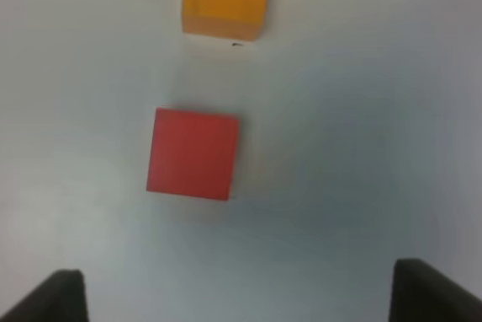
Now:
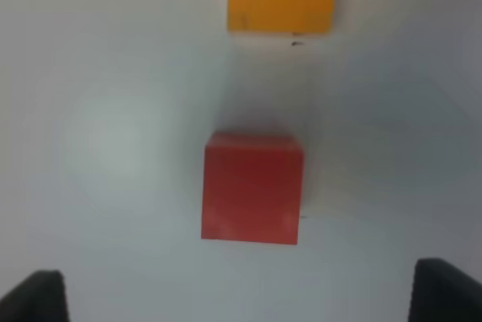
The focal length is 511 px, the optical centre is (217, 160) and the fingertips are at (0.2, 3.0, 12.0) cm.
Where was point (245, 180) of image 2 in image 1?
[188, 140]
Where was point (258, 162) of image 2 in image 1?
[200, 125]
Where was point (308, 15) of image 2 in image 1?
[245, 10]
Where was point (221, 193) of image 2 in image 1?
[167, 150]
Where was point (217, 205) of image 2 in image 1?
[162, 161]
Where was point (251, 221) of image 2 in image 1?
[190, 177]
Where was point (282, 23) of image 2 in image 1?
[226, 14]
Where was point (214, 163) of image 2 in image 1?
[162, 123]
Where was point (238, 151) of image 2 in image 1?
[184, 114]
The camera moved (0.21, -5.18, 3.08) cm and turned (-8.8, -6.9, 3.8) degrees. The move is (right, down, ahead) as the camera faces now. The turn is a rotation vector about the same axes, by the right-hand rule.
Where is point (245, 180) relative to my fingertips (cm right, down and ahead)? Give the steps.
Same point in image 1: (188, 140)
Lens distortion: small
With the camera's turn undone = (188, 140) rotated by (8.8, 6.9, -3.8) degrees = (246, 60)
Parallax in y = 60 - 180 = -120 px
Pixels from centre = 60 - 160 = -100 px
Depth = (focal length * move down - pixels from centre * move ahead) / parallax = (511 * (-5.18) - (-100) * 3.08) / (-120) = (-2646.98 - (-308)) / (-120) = -2338.98 / (-120) = 19.5 cm
Right of the camera = (x - centre x) * depth / focal length = (245 - 217) * 19.5 / 511 = 1.1 cm
Down from the camera = (y - centre y) * depth / focal length = (180 - 160) * 19.5 / 511 = 0.8 cm
Offset = (right, down, depth) - fingertips = (1.1, 0.8, 19.5) - (0.2, 3.0, 12.0) = (0.9, -2.2, 7.5) cm
Between the fingers? no
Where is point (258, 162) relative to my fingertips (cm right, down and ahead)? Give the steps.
Same point in image 1: (200, 125)
Lens distortion: small
With the camera's turn undone = (200, 125) rotated by (8.8, 6.9, -3.8) degrees = (257, 44)
Parallax in y = 44 - 162 = -118 px
Pixels from centre = 44 - 160 = -116 px
Depth = (focal length * move down - pixels from centre * move ahead) / parallax = (511 * (-5.18) - (-116) * 3.08) / (-118) = (-2646.98 - (-357.28)) / (-118) = -2289.7 / (-118) = 19.4 cm
Right of the camera = (x - centre x) * depth / focal length = (258 - 217) * 19.4 / 511 = 1.6 cm
Down from the camera = (y - centre y) * depth / focal length = (162 - 160) * 19.4 / 511 = 0.1 cm
Offset = (right, down, depth) - fingertips = (1.6, 0.1, 19.4) - (0.2, 3.0, 12.0) = (1.4, -2.9, 7.4) cm
Between the fingers? no
